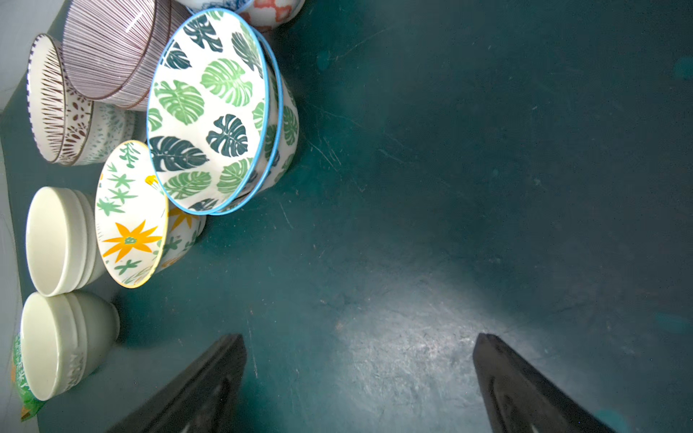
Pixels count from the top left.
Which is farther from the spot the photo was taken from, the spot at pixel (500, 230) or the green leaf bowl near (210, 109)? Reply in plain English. As for the spot at pixel (500, 230) and the green leaf bowl near (210, 109), the farther away is the green leaf bowl near (210, 109).
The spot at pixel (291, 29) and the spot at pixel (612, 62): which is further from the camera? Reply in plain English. In this photo, of the spot at pixel (291, 29) and the spot at pixel (612, 62), the more distant one is the spot at pixel (291, 29).
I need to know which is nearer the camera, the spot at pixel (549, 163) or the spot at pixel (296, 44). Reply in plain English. The nearer to the camera, of the spot at pixel (549, 163) and the spot at pixel (296, 44), is the spot at pixel (549, 163).
